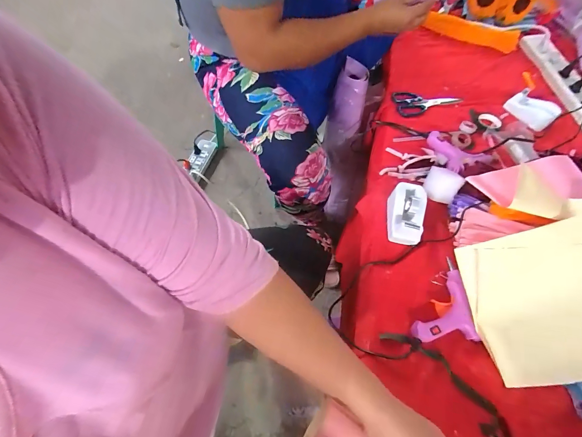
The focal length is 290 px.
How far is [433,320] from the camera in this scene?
42.4 cm

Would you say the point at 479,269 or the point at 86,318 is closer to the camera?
the point at 86,318

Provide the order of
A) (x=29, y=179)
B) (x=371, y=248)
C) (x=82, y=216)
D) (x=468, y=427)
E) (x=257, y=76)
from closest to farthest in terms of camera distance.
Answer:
1. (x=29, y=179)
2. (x=82, y=216)
3. (x=468, y=427)
4. (x=371, y=248)
5. (x=257, y=76)

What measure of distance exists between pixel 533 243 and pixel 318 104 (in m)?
0.524

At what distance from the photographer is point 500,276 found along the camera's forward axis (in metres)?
0.419

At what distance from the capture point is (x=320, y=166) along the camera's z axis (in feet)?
2.047

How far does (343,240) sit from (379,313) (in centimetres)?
27.6

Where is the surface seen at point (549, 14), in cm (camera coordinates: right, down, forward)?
(78.1, -61.6, 87.5)

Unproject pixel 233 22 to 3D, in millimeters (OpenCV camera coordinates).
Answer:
(-106, -362, 535)

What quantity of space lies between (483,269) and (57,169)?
49.2cm

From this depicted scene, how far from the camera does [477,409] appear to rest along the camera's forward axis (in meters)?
0.384

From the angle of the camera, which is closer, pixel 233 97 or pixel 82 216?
pixel 82 216

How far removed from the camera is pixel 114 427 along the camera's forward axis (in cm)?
19.4

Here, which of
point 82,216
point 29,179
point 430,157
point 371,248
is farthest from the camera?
point 430,157

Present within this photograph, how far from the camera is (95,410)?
0.182 metres

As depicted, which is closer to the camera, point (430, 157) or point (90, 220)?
point (90, 220)

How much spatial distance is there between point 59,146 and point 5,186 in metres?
0.029

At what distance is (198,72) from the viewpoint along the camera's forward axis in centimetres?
72.3

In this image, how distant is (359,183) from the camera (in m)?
0.877

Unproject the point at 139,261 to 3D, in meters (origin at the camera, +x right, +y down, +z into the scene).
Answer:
(-0.104, 0.029, 0.200)

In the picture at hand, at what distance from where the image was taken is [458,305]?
433mm

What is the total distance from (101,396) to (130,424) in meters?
0.039

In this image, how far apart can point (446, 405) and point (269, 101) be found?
61.2 centimetres
